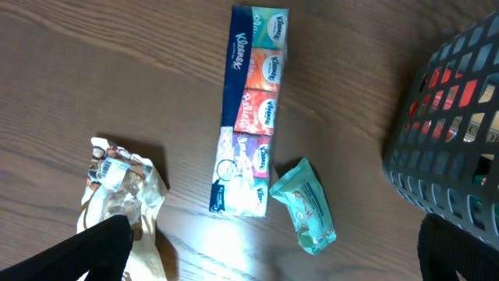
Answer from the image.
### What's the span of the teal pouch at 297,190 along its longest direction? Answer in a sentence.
It's about 11.5 centimeters long.

